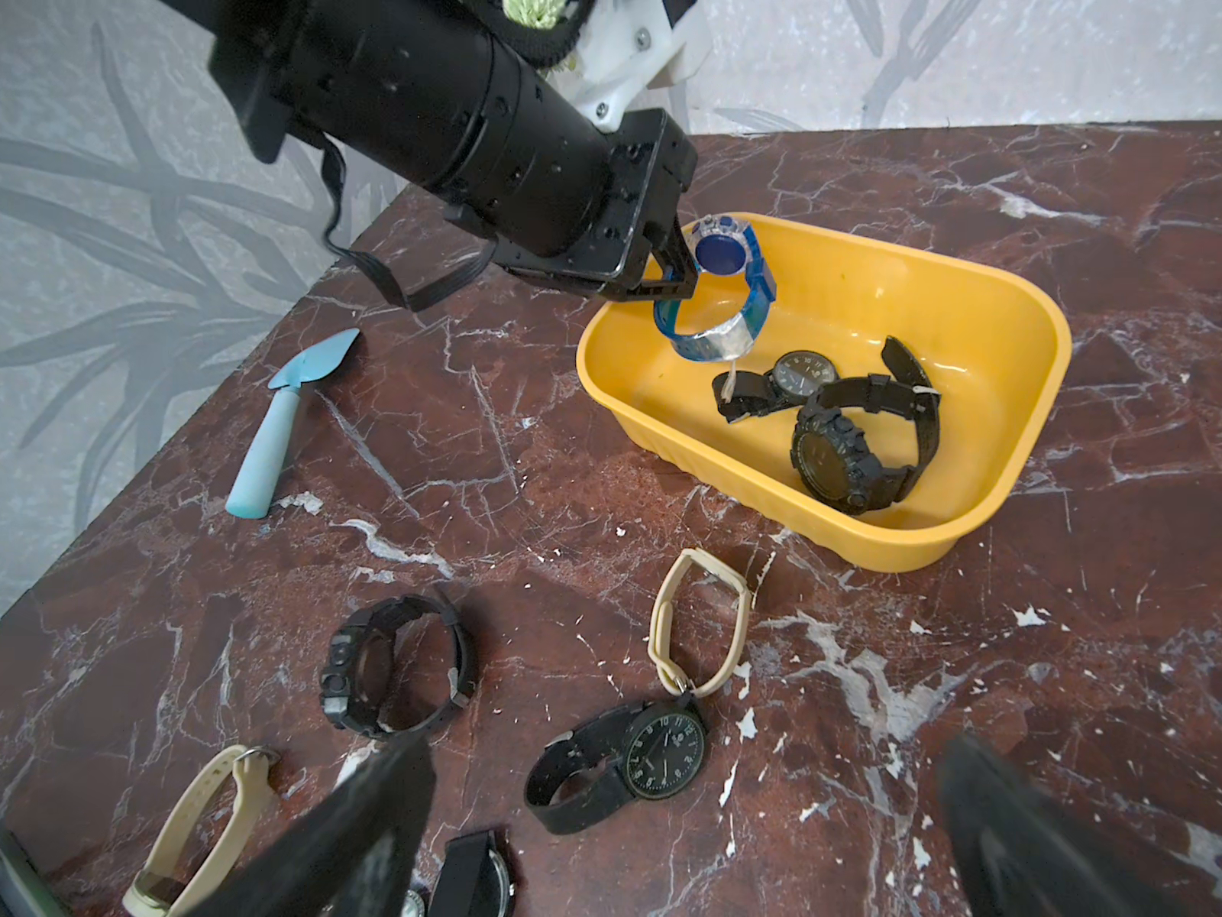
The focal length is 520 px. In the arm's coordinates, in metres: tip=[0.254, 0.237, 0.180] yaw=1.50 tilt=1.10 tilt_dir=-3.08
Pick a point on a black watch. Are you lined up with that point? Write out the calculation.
Black watch: pixel (649, 737)
Spot straight below the gripper: (779, 814)
Offset right in the image ~ -0.052 m
Offset up in the image ~ 0.026 m
Image right, in the arm's axes = (cos(yaw), sin(yaw)) = (cos(1.50), sin(1.50)) = (0.071, 0.997)
Image up, in the arm's axes = (-sin(yaw), cos(yaw)) = (-0.997, 0.071)
Move = offset right * image right + offset up * image up = -0.052 * (0.071, 0.997) + 0.026 * (-0.997, 0.071) = (-0.030, -0.050) m
Goal = tip + move = (0.254, 0.237) + (-0.030, -0.050) = (0.224, 0.187) m
Distance to move = sqrt((-0.030)**2 + (-0.050)**2) = 0.058 m
Lined up (within 0.02 m)? 0.058 >= 0.02, so no
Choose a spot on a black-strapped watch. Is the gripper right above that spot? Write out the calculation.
Black-strapped watch: pixel (359, 663)
Spot straight below the gripper: (779, 814)
Offset right in the image ~ -0.211 m
Offset up in the image ~ 0.062 m
Image right, in the arm's axes = (cos(yaw), sin(yaw)) = (cos(1.50), sin(1.50)) = (0.071, 0.997)
Image up, in the arm's axes = (-sin(yaw), cos(yaw)) = (-0.997, 0.071)
Move = offset right * image right + offset up * image up = -0.211 * (0.071, 0.997) + 0.062 * (-0.997, 0.071) = (-0.077, -0.206) m
Goal = tip + move = (0.254, 0.237) + (-0.077, -0.206) = (0.177, 0.031) m
Distance to move = sqrt((-0.077)**2 + (-0.206)**2) = 0.220 m
Lined up (within 0.02 m)? 0.220 >= 0.02, so no
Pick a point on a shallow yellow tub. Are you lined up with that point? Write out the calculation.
Shallow yellow tub: pixel (975, 319)
Spot straight below the gripper: (779, 814)
Offset right in the image ~ 0.136 m
Offset up in the image ~ 0.216 m
Image right, in the arm's axes = (cos(yaw), sin(yaw)) = (cos(1.50), sin(1.50)) = (0.071, 0.997)
Image up, in the arm's axes = (-sin(yaw), cos(yaw)) = (-0.997, 0.071)
Move = offset right * image right + offset up * image up = 0.136 * (0.071, 0.997) + 0.216 * (-0.997, 0.071) = (-0.206, 0.151) m
Goal = tip + move = (0.254, 0.237) + (-0.206, 0.151) = (0.048, 0.388) m
Distance to move = sqrt((-0.206)**2 + 0.151**2) = 0.255 m
Lined up (within 0.02 m)? 0.255 >= 0.02, so no
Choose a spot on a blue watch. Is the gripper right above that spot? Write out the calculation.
Blue watch: pixel (721, 237)
Spot straight below the gripper: (779, 814)
Offset right in the image ~ 0.003 m
Offset up in the image ~ 0.251 m
Image right, in the arm's axes = (cos(yaw), sin(yaw)) = (cos(1.50), sin(1.50)) = (0.071, 0.997)
Image up, in the arm's axes = (-sin(yaw), cos(yaw)) = (-0.997, 0.071)
Move = offset right * image right + offset up * image up = 0.003 * (0.071, 0.997) + 0.251 * (-0.997, 0.071) = (-0.250, 0.021) m
Goal = tip + move = (0.254, 0.237) + (-0.250, 0.021) = (0.004, 0.258) m
Distance to move = sqrt((-0.250)**2 + 0.021**2) = 0.251 m
Lined up (within 0.02 m)? 0.251 >= 0.02, so no
